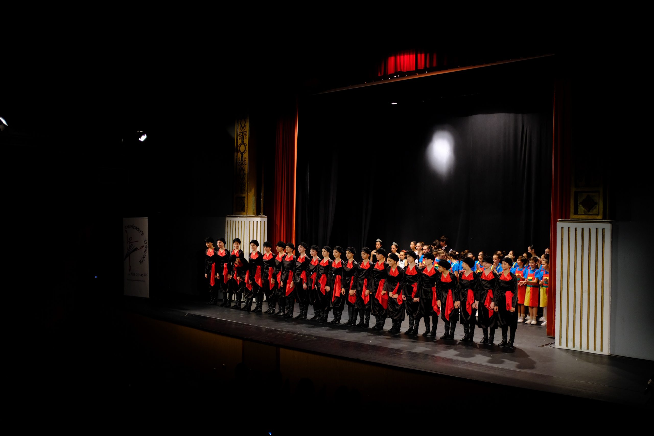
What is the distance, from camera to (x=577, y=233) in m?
7.10

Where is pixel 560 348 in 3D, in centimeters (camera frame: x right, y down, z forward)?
(311, 174, 715)

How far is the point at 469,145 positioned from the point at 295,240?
426 cm

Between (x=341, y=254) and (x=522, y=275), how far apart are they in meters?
3.00

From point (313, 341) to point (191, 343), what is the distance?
8.19 ft

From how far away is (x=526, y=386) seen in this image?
440cm

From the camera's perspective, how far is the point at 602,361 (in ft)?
21.4

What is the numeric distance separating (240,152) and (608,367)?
7.55 metres

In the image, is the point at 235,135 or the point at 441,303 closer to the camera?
the point at 441,303

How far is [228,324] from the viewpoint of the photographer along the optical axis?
8.34 metres

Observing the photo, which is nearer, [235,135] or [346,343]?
[346,343]

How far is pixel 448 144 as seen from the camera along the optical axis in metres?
11.6

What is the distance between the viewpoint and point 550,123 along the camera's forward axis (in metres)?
10.1

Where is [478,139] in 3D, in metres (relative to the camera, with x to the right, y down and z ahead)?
(3.16, -1.63, 11.17)

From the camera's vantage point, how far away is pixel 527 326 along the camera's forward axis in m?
8.67

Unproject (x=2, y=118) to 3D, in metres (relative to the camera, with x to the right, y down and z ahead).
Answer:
(-5.80, -1.77, 9.59)

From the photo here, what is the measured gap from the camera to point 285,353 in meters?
4.11

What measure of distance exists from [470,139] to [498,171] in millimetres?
918

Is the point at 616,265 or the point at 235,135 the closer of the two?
the point at 616,265

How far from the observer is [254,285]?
31.2ft

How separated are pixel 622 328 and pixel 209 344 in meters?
5.17
